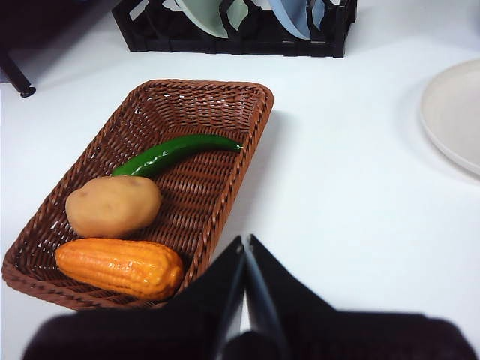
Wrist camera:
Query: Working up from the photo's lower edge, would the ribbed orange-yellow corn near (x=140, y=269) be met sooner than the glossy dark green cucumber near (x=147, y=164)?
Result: yes
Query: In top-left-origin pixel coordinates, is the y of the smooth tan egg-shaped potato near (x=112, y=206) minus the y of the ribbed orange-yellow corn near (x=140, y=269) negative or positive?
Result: negative
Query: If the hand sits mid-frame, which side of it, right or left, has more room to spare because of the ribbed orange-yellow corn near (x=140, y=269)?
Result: right
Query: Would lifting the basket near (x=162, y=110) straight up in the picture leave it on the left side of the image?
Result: yes
